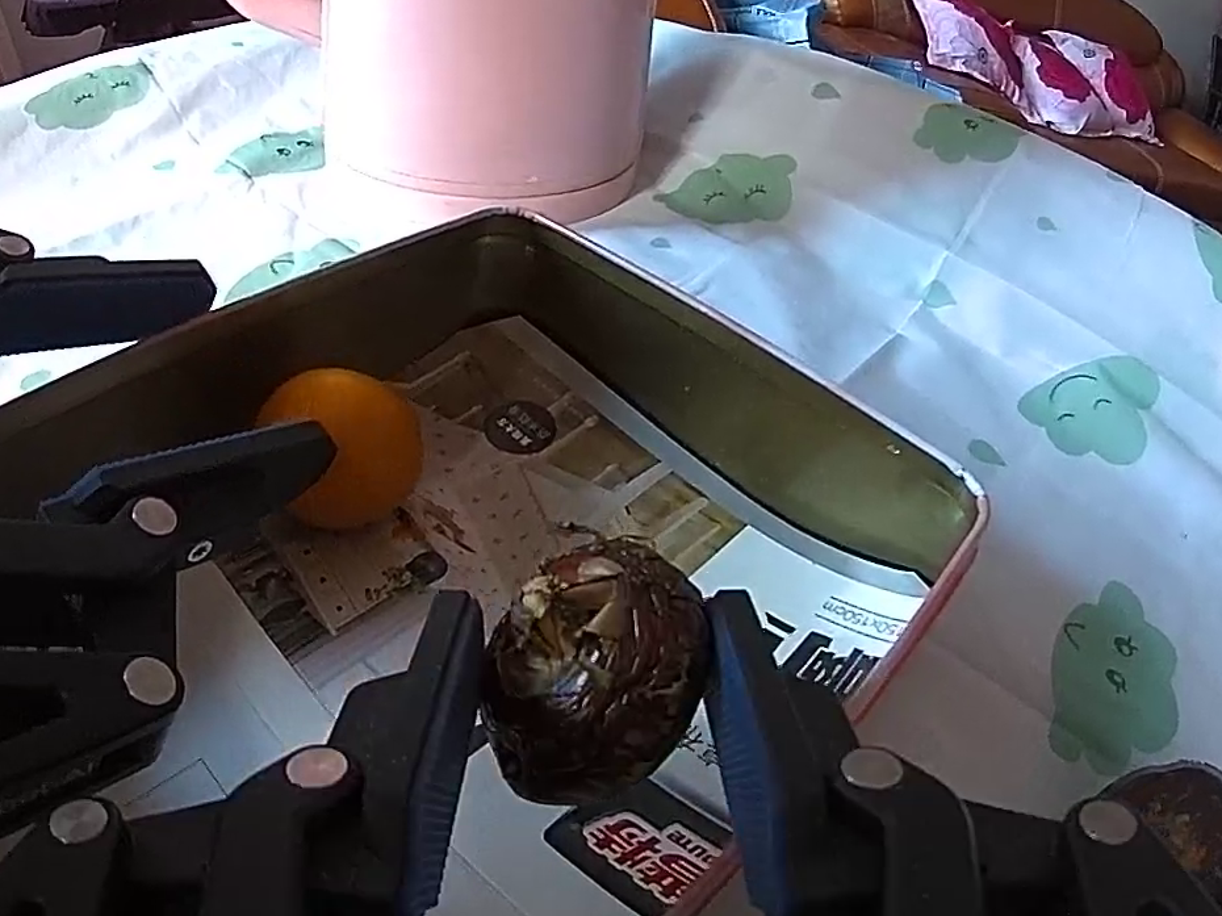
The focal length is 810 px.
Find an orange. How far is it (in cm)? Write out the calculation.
Pixel: (367, 417)
Endpoints: (316, 368), (374, 521)
Size in pixels = sqrt((374 - 316)^2 + (521 - 368)^2) = 164 px
Actual size: about 3.6 cm
Distance = focal length * actual size / size in pixels = 810 * 3.6 / 164 = 17.8 cm
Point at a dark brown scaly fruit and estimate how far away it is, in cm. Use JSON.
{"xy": [593, 672], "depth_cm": 10.1}
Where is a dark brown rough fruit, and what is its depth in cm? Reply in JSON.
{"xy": [1192, 808], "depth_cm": 11.2}
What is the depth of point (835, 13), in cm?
211.4
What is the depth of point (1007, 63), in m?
2.00
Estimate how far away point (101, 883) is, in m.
0.05
